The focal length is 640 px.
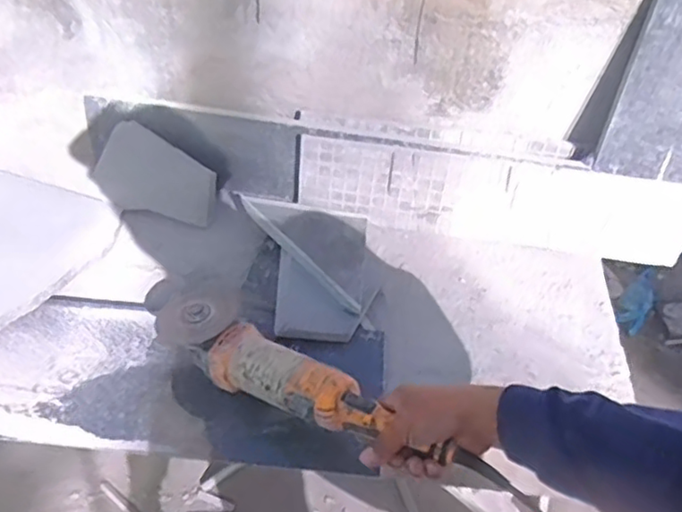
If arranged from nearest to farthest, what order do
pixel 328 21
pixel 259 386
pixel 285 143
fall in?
1. pixel 259 386
2. pixel 328 21
3. pixel 285 143

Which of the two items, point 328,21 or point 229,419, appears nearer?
point 229,419

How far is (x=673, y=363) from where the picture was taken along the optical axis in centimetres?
176.2

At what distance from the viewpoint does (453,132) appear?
975 mm

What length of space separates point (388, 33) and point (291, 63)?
0.153 metres

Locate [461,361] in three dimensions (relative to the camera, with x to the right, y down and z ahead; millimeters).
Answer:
(163, 142, 865)

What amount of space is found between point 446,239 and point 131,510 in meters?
0.963

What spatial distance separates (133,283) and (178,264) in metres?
0.072

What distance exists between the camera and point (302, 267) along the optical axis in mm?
897

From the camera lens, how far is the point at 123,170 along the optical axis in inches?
39.42

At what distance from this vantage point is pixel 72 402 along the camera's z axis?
77.3 centimetres

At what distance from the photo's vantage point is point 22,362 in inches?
31.82

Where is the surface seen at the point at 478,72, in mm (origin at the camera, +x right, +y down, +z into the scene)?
(197, -263, 918)

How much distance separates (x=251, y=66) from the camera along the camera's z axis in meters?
0.956

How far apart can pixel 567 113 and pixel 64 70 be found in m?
0.773

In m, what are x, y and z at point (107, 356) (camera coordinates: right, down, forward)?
(-0.298, 0.129, 0.819)

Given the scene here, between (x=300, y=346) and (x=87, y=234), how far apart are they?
36.6 cm

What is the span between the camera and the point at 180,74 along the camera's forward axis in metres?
0.969

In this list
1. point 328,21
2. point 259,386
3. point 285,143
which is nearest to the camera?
point 259,386

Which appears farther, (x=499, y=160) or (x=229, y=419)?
(x=499, y=160)

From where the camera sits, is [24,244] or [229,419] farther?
[24,244]

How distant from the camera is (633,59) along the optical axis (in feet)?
2.892

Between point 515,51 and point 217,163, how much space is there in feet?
1.573
